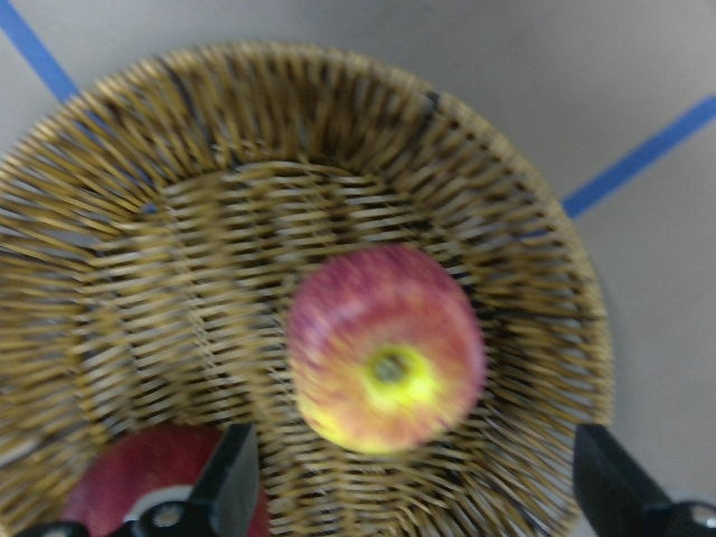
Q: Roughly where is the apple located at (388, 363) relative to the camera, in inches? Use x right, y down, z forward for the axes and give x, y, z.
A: (0.3, 1.2, 6.4)
